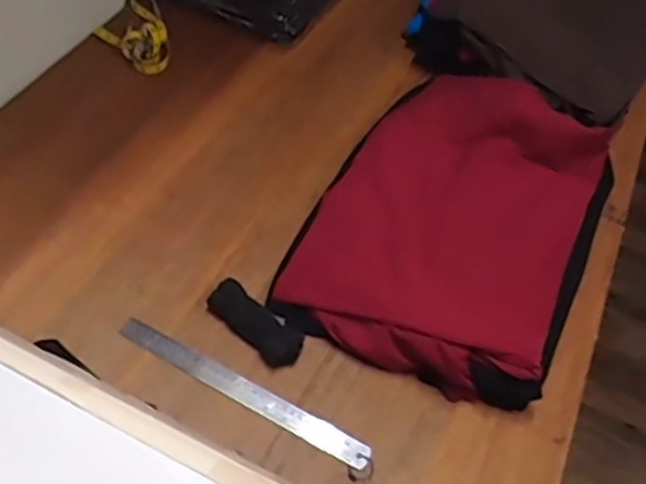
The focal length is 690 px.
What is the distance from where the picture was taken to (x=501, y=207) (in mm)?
1000

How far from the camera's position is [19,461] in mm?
567

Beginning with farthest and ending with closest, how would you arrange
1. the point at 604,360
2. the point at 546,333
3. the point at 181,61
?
the point at 604,360
the point at 181,61
the point at 546,333

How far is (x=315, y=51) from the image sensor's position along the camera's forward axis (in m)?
1.198

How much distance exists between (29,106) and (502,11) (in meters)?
0.741

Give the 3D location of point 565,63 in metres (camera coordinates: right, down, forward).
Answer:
(0.414, -0.304, 1.181)

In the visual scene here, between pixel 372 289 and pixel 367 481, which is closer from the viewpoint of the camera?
pixel 367 481

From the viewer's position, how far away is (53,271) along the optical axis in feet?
2.868

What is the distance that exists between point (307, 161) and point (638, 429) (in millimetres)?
1209

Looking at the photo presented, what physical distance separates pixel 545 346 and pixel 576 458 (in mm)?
941

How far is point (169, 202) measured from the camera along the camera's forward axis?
963 mm

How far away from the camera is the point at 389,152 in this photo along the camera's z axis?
1.026 meters

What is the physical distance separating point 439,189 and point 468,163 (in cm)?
7.5

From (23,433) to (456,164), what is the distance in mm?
702

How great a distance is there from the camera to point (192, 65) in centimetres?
112.9

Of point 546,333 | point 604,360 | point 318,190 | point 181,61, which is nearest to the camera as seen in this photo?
point 546,333

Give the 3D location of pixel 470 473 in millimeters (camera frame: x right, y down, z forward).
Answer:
(162, 255, 765)

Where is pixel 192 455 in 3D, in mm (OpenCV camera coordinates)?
(-110, 180, 587)

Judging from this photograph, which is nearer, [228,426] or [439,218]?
[228,426]

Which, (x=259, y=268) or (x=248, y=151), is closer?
(x=259, y=268)

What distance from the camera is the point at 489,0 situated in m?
1.097

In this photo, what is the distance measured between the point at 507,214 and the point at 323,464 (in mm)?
449

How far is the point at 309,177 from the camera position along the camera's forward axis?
98.3 cm
